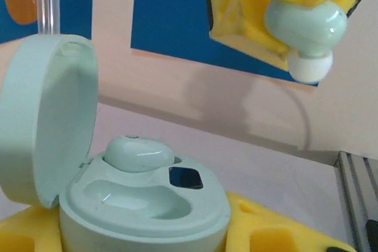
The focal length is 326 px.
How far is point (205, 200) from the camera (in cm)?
7.0
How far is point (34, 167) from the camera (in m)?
0.061
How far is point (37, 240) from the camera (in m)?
0.065
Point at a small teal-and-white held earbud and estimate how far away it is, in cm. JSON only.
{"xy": [307, 37], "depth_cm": 8.6}
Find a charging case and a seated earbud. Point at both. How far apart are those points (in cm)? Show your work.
Charging case: at (140, 227), depth ≈ 5.8 cm
Seated earbud: at (139, 153), depth ≈ 9.1 cm
Difference in the image plane ≈ 0.8 cm
Depth difference = 9.1 - 5.8 = 3.3 cm
Total distance = √(difference in the image plane² + depth difference²) = √(0.8² + 3.3²) = 3.4 cm
